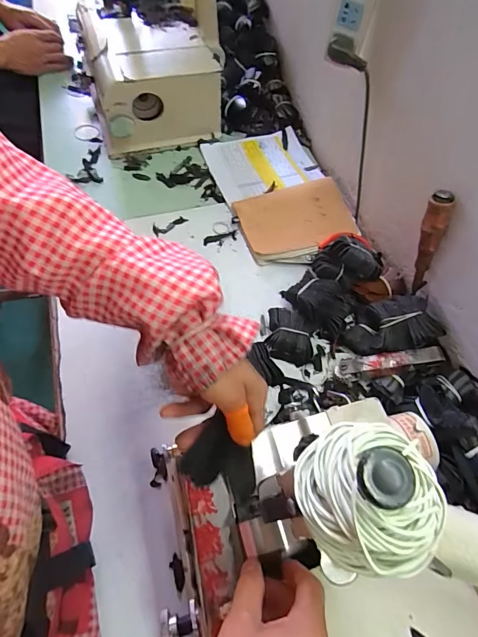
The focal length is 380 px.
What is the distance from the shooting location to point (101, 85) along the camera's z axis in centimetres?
66.8

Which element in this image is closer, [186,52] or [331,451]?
[331,451]

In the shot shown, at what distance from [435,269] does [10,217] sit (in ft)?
1.702

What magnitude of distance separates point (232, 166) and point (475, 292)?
0.511 metres

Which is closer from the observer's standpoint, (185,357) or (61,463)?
(185,357)

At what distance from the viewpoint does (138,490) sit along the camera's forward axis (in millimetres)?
485

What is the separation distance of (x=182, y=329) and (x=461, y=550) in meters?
0.241

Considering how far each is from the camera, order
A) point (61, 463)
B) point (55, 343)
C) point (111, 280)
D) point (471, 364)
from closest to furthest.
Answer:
1. point (111, 280)
2. point (61, 463)
3. point (471, 364)
4. point (55, 343)

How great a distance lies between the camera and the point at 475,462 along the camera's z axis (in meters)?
0.448

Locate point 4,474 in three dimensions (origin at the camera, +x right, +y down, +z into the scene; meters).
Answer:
(-0.160, 0.106, 0.278)

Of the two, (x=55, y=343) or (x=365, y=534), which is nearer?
(x=365, y=534)

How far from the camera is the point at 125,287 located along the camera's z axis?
1.004 feet

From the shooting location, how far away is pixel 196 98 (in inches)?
28.18

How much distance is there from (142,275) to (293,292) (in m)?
0.326

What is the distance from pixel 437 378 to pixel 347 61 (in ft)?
1.583

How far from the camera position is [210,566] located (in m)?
0.338

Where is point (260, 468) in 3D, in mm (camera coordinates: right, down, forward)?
(22, 144, 376)

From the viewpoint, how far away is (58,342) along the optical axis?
1.870ft

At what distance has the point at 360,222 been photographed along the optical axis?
699 mm

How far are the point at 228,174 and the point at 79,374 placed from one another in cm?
46.6

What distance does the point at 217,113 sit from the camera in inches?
29.50

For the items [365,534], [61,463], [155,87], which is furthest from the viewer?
[155,87]

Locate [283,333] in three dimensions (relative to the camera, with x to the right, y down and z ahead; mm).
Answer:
(67, 20, 557)
